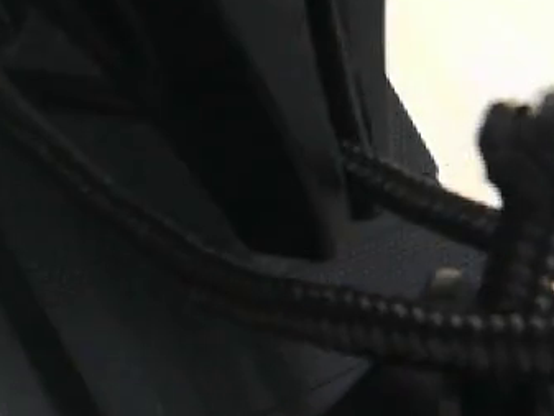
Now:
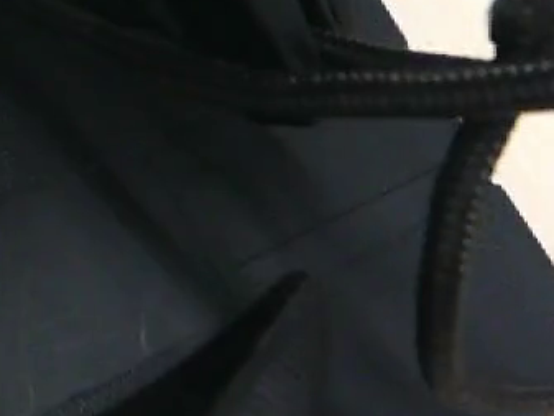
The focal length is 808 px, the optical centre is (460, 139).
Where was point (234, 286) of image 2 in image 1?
out of view
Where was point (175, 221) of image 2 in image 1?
[177, 362]
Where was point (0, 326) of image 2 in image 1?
out of view
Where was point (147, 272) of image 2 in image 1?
out of view
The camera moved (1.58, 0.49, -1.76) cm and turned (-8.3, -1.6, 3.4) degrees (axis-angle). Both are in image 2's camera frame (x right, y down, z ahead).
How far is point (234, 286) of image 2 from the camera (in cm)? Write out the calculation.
In image 1: out of view, so can't triangulate
Depth ≈ 19.0 cm
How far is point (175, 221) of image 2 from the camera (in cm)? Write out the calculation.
In image 1: (177, 362)
Lens distortion: small
Corrected for the turn = (177, 362) rotated by (8.3, 1.6, -3.4) degrees = (220, 254)
Shift in x = 220 − 175 = 45 px
Pixels from centre = 220 − 460 = -240 px
Depth = (focal length × move right − pixels from centre × move ahead) / shift = (808 × 1.58 − (-240) × (-1.76)) / 45 = (1276.64 − 422.4) / 45 = 854.24 / 45 = 19.0 cm
